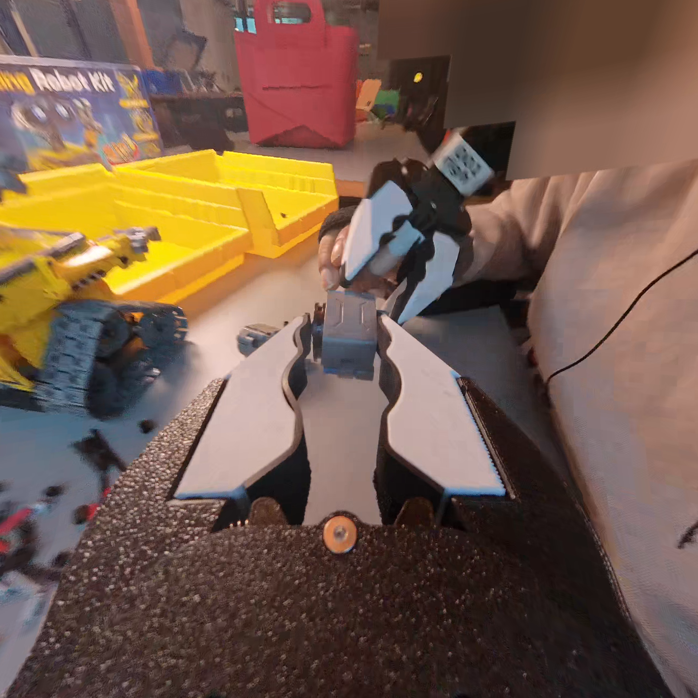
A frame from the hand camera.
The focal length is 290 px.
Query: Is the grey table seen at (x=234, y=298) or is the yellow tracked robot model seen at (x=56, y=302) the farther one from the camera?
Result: The grey table.
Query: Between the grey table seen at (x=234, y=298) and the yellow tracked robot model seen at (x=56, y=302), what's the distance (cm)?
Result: 18.2 cm.
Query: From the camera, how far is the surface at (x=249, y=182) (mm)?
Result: 608 mm.
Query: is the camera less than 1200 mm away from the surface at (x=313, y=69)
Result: Yes.
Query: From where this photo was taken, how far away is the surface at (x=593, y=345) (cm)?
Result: 19.3 cm.
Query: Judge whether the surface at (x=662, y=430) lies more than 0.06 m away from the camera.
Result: Yes.
